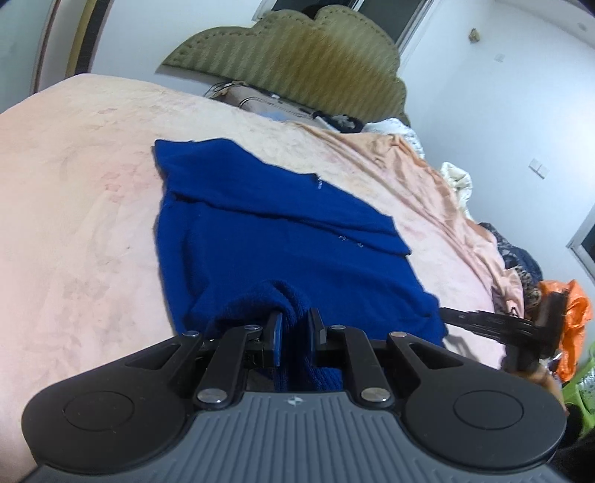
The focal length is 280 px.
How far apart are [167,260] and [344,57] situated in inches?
71.43

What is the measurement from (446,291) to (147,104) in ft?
2.426

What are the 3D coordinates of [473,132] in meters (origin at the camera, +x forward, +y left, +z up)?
(1.877, -1.528, 0.977)

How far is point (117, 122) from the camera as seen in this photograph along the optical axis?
0.384 metres

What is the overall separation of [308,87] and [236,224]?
1.590m

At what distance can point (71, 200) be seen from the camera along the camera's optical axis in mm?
221

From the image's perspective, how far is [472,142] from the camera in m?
1.895

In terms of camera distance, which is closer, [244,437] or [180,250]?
[244,437]

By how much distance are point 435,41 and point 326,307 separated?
2485 millimetres

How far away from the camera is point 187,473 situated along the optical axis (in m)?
0.036

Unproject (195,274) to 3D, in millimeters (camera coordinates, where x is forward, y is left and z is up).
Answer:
(231, 87, -24)

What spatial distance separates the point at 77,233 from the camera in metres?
0.200

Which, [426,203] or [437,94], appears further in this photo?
[437,94]

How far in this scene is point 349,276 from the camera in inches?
13.42

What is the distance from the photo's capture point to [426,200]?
0.802 m

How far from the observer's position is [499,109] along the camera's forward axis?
167.0cm

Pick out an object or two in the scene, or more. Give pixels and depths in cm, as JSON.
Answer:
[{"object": "blue garment", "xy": [279, 253], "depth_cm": 32.4}]

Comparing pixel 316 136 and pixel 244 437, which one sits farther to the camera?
pixel 316 136
